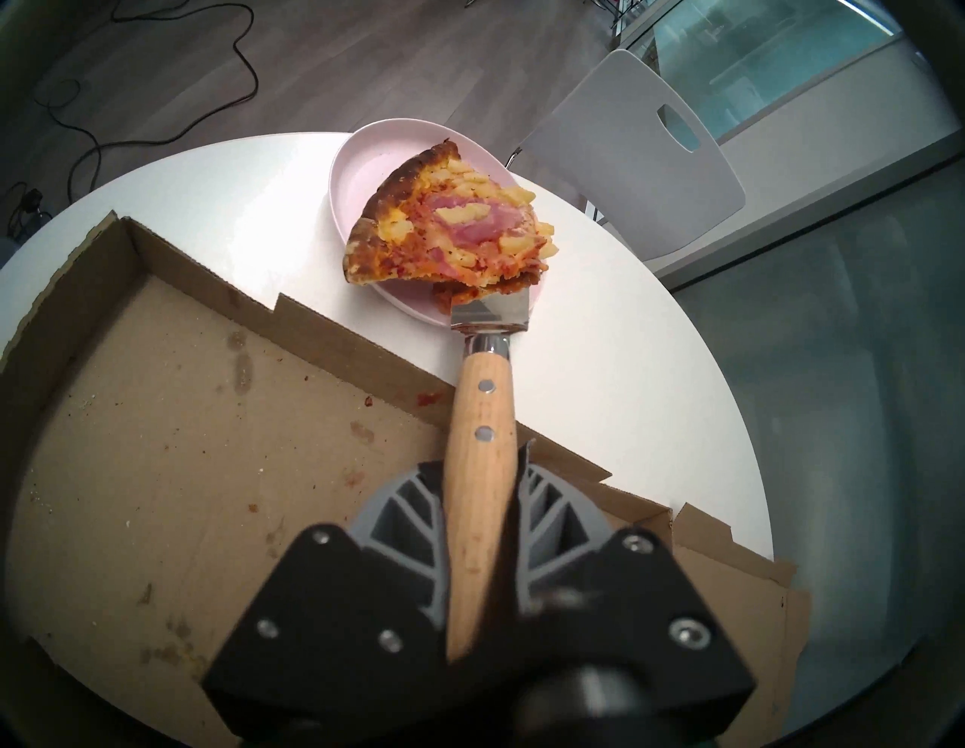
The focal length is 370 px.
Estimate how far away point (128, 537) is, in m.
0.14
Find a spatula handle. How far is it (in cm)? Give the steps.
Pixel: (480, 450)
Endpoints: (443, 497), (510, 499)
Apparent size = sqrt((510 - 443)^2 + (499 - 497)^2) = 67 px
True size: about 1.8 cm
Distance = focal length * true size / apparent size = 370 * 1.8 / 67 = 9.9 cm
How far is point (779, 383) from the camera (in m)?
0.70
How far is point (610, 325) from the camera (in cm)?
37.9
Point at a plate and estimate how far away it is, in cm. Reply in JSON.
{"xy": [377, 149], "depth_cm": 27.4}
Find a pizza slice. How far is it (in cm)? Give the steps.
Pixel: (413, 242)
Endpoints: (373, 194), (521, 288)
Apparent size = sqrt((521 - 373)^2 + (288 - 194)^2) = 175 px
True size: about 10.8 cm
Distance = focal length * true size / apparent size = 370 * 10.8 / 175 = 22.8 cm
